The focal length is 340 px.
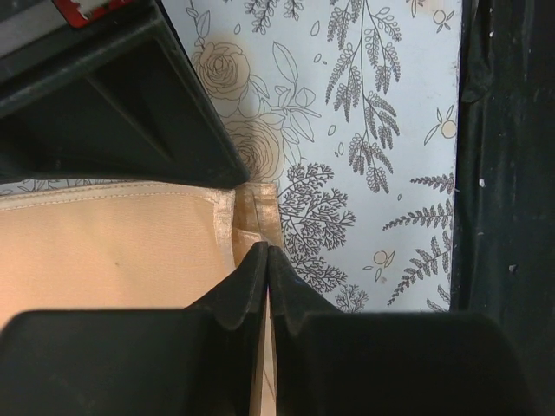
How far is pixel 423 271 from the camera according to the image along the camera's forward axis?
0.599ft

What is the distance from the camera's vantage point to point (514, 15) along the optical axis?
15.8cm

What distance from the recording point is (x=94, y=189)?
17.3 centimetres

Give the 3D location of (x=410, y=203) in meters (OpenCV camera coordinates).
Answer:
(0.072, -0.004, 0.176)

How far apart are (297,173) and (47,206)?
0.131m

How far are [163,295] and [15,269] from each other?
0.271ft

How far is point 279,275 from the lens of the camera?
0.340 feet

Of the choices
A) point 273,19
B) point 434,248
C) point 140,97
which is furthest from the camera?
point 434,248

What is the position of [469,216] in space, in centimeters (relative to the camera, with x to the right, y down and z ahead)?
(10.4, 0.3, 17.7)

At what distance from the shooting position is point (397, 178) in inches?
6.82

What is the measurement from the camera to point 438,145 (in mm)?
170

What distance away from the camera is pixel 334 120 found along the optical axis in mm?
168

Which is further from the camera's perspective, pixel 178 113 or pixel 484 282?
pixel 484 282

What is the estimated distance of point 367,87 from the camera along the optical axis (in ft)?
0.540

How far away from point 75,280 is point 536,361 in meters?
0.263

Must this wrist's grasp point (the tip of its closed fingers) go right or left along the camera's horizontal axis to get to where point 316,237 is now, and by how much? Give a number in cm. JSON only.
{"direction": "right", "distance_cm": 2.6}

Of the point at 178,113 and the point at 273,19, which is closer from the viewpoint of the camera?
the point at 178,113

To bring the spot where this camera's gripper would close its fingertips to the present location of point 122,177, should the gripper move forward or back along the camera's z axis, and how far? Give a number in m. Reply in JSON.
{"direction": "back", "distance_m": 0.024}

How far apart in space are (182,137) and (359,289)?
4.83 inches

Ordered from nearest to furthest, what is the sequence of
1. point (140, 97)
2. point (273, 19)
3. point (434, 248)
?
point (140, 97) → point (273, 19) → point (434, 248)

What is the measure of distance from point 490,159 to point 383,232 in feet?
0.211

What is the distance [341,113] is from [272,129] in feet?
0.114

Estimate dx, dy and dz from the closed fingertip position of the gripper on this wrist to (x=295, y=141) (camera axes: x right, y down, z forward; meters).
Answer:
(0.014, -0.053, 0.021)

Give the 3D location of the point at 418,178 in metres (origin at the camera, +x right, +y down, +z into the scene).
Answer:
(0.075, -0.016, 0.173)

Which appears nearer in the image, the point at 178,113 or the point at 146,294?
the point at 178,113

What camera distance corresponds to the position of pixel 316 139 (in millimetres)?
170

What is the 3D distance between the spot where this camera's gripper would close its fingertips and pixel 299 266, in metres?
0.039
